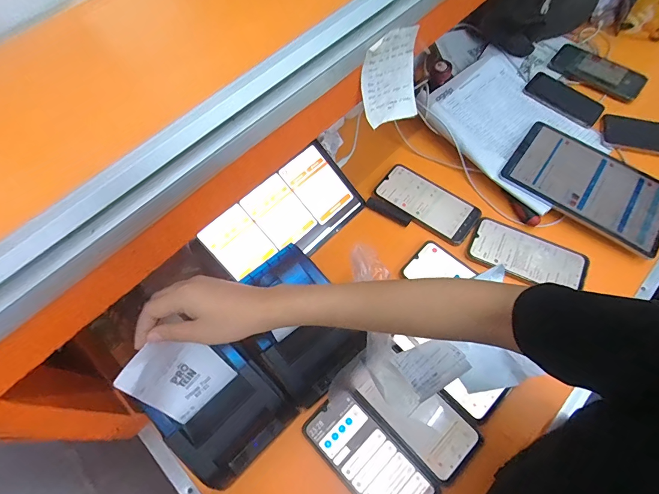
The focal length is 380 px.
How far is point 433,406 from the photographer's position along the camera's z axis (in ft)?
1.55

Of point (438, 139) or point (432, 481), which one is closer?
point (432, 481)

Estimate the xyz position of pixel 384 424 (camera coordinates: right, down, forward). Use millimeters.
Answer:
(70, 227, 478)

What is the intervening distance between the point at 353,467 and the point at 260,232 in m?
0.34

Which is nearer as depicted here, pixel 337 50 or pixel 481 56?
pixel 337 50

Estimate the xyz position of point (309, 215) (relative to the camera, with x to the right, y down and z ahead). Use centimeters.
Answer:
(-3.1, -5.0, 60.6)

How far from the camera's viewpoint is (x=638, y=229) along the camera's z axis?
672 mm

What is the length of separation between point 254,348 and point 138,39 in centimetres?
40.4

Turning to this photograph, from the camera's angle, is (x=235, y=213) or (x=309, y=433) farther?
(x=235, y=213)

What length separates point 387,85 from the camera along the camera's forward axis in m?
0.40

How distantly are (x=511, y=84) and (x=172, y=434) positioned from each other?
0.80 metres

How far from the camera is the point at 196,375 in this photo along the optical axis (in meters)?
0.43

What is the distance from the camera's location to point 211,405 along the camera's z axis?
44.5 centimetres

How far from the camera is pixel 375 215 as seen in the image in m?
0.62

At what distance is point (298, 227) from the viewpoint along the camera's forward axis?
60.5 cm

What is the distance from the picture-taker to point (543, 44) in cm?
77.9

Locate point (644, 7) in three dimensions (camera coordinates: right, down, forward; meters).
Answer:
(0.666, -0.506, 0.767)

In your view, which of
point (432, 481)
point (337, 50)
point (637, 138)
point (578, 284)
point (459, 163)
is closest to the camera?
point (337, 50)

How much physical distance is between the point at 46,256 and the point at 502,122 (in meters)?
0.69

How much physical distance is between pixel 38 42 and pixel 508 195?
0.66m

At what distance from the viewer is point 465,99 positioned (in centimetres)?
69.6

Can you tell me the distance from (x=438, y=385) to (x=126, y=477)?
525mm

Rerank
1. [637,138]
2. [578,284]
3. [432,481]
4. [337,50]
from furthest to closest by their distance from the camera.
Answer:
[637,138] > [578,284] > [432,481] > [337,50]
